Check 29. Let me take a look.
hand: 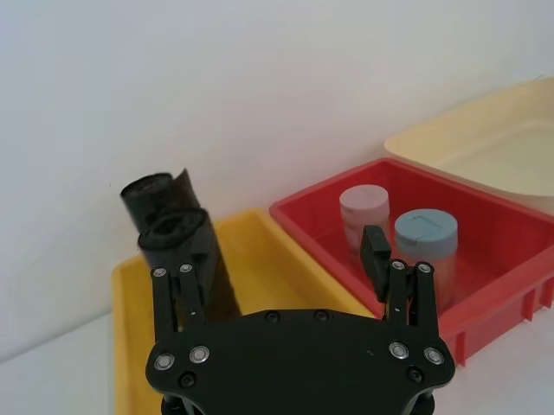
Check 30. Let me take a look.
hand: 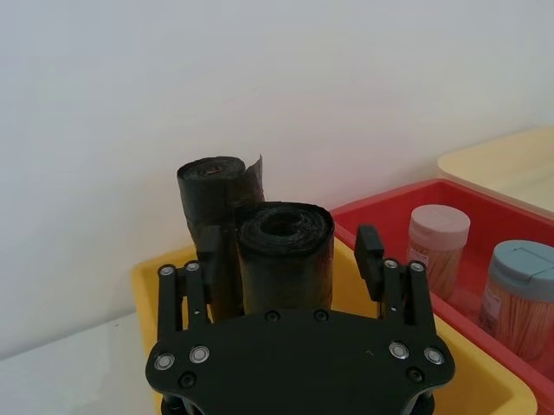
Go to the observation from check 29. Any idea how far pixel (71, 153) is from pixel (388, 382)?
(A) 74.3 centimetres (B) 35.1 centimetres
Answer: B
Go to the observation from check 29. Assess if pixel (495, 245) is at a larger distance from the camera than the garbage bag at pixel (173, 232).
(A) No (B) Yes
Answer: B
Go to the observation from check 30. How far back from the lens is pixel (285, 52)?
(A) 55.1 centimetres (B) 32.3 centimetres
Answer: B
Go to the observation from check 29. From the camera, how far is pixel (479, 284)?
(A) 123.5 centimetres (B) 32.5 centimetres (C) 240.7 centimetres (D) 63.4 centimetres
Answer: B
